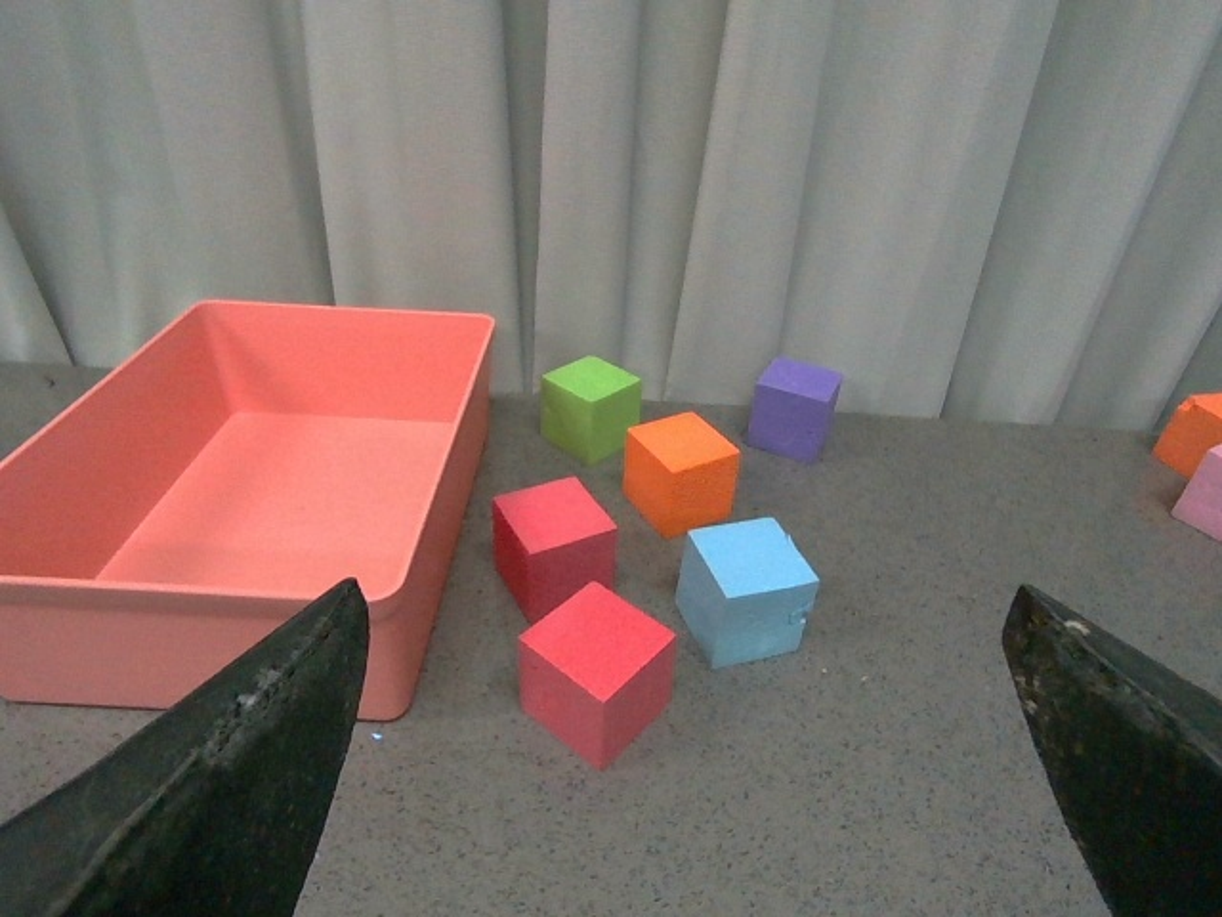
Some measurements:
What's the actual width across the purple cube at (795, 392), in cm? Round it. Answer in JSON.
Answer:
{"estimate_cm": 7}
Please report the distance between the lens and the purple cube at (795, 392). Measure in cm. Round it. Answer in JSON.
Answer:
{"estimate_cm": 63}
